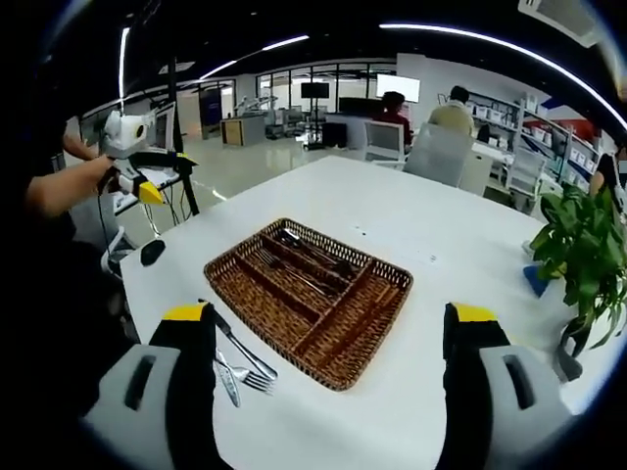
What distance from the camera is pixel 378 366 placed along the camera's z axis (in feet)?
0.879

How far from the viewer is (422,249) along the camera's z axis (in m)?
0.526

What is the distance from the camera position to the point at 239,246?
0.449 metres

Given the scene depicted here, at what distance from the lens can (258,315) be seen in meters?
0.341

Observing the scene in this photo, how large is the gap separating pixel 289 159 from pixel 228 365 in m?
3.677

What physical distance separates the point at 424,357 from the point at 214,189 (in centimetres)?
294.5

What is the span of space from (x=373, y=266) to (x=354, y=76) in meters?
5.661

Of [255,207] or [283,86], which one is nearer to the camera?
[255,207]

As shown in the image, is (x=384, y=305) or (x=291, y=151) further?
(x=291, y=151)

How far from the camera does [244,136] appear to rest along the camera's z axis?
14.555 ft

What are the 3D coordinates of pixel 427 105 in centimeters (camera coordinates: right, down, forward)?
(233.0, -258.7, 374.7)

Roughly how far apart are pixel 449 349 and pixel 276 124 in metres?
5.676

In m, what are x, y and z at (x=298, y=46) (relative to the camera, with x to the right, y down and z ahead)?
(-0.678, -4.544, 4.002)

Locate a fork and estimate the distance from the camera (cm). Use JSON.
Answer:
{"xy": [241, 374], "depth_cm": 24.1}

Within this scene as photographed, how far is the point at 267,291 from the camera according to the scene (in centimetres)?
39.1

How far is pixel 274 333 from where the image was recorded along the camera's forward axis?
0.315 m

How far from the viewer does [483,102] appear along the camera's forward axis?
2941 millimetres
